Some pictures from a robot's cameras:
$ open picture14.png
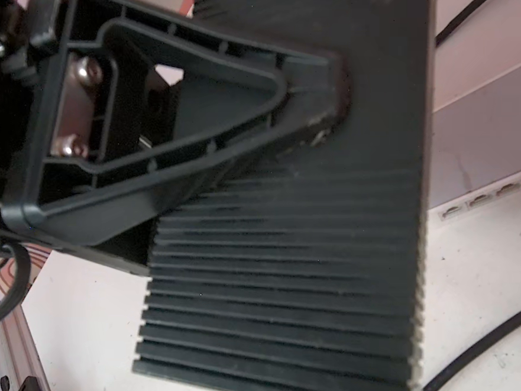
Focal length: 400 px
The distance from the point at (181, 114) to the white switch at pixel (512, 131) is 22.0 cm.
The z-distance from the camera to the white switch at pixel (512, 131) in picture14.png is 25.4 cm.
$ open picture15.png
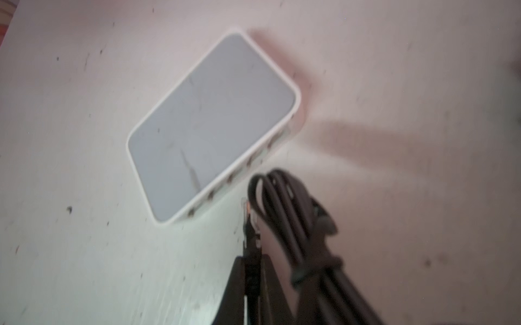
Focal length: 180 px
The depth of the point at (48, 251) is 16.7 cm.
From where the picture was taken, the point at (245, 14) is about 13.8 cm away.
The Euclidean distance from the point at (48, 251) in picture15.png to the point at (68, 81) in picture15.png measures 17.7 cm.
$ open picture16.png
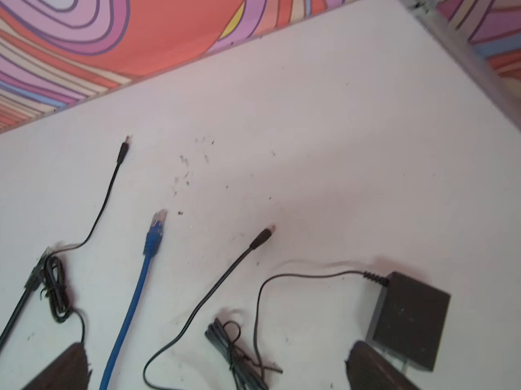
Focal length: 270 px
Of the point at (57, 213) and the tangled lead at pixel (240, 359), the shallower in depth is the tangled lead at pixel (240, 359).
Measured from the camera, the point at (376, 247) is 24.6 cm away.
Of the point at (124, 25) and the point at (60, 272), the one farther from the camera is the point at (124, 25).
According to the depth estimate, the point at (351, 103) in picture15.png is 9.8 cm from the camera.
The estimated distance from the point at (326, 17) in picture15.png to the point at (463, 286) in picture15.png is 14.0 cm.
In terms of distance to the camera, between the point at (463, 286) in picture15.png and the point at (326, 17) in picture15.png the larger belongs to the point at (326, 17) in picture15.png.
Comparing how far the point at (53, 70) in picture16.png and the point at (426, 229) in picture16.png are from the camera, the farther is the point at (53, 70) in picture16.png.
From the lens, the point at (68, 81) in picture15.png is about 21.6 cm away.
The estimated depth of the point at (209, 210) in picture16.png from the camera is 27.5 cm.
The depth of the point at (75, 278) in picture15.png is 14.8 cm.
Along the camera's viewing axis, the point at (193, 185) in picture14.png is 10.0 cm out.
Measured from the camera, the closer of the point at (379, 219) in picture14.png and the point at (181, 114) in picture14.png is the point at (379, 219) in picture14.png.
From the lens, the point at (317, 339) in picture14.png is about 8.0 cm away.
